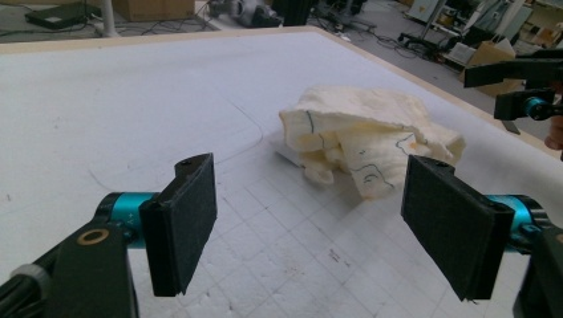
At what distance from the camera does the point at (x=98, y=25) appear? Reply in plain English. It's roughly 176.2 centimetres from the lens.
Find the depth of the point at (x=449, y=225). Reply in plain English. It's about 7.8 centimetres away.
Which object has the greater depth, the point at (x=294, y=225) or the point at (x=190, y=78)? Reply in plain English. The point at (x=190, y=78) is further.
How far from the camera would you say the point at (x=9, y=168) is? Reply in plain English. It's 18.6 centimetres away.
